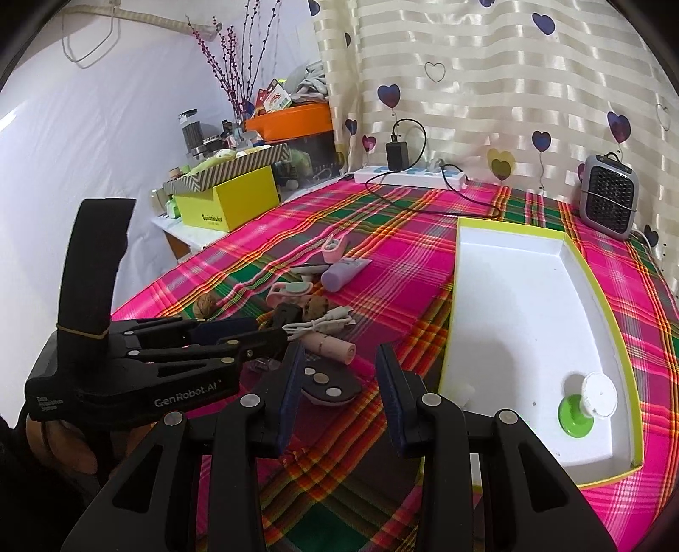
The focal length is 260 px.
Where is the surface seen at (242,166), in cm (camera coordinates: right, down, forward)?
(-18.6, -23.3, 45.1)

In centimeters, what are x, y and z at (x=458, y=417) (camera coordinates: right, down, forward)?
(3.8, 4.1, 6.7)

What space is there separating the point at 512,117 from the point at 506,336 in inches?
18.49

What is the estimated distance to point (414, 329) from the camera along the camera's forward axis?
8.10 inches

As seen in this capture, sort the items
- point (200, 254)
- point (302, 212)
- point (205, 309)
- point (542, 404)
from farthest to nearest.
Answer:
point (302, 212) > point (200, 254) > point (205, 309) > point (542, 404)

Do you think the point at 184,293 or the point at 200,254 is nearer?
the point at 184,293

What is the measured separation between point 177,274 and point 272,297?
236 mm

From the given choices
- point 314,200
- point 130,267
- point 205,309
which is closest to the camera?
point 205,309

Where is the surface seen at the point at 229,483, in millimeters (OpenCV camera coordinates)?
(-25, 47, 45)

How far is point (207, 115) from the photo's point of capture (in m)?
0.86

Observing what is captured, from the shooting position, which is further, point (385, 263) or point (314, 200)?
point (314, 200)

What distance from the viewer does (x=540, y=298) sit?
0.20m

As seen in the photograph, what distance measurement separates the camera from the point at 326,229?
0.39 meters

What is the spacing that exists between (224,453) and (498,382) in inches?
6.74

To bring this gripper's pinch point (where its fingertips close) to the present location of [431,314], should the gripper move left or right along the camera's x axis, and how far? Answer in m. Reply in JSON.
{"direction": "right", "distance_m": 0.080}

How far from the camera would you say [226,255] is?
0.39 meters

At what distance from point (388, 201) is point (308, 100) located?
12.81 inches

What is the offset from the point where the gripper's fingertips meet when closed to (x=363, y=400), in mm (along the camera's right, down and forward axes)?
(17, 41, 35)

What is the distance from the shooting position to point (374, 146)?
2.083 feet

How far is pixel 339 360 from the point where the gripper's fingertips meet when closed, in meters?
0.06

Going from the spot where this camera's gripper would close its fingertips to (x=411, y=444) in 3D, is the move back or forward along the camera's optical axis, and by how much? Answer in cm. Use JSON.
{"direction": "back", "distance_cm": 6.4}

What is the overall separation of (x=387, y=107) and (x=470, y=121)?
0.21 metres

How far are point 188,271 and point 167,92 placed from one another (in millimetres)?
975

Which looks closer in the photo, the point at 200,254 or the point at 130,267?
the point at 200,254

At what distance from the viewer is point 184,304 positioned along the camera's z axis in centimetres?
29.8

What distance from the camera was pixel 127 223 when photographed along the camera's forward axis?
0.274 feet

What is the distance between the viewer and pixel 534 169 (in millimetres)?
390
